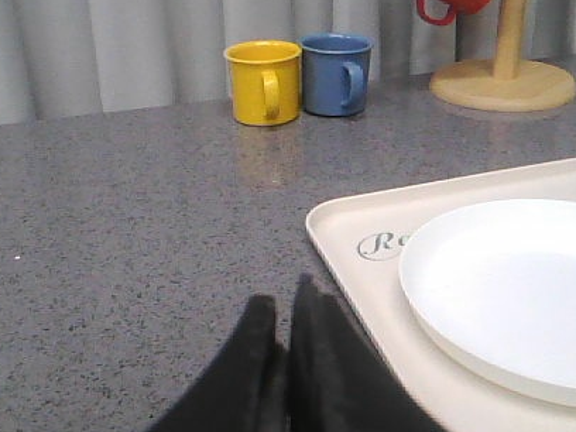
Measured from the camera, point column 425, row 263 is 17.1 inches away.
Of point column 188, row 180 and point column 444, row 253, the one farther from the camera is point column 188, row 180.
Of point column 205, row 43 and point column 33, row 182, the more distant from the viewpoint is point column 205, row 43.
